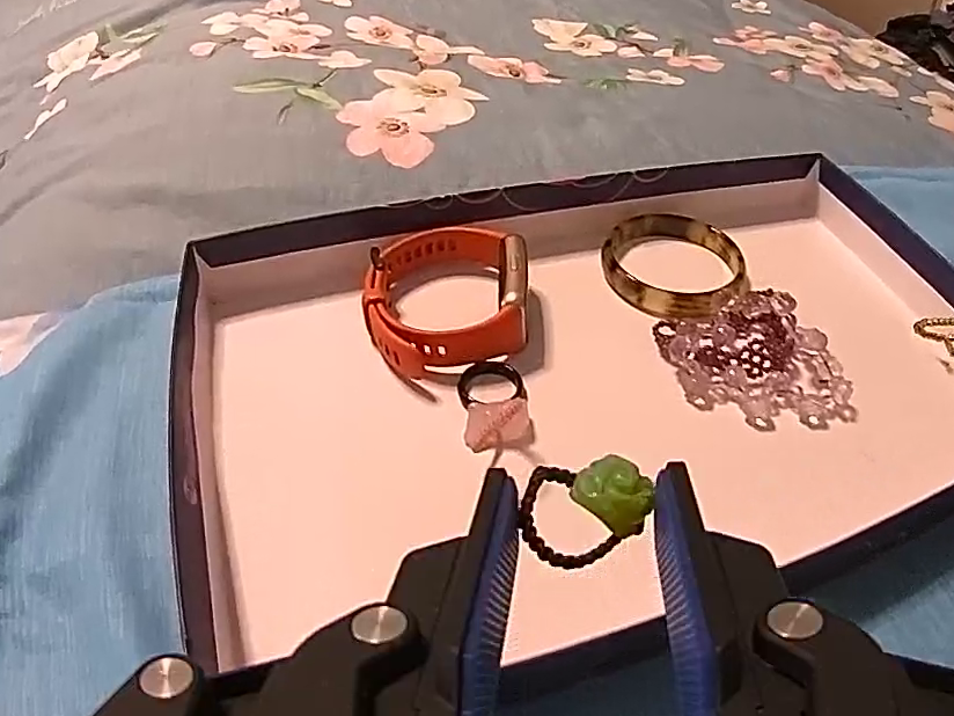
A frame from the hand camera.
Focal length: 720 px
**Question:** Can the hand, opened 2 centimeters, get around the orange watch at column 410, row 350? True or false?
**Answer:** false

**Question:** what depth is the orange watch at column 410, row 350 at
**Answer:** 233 millimeters

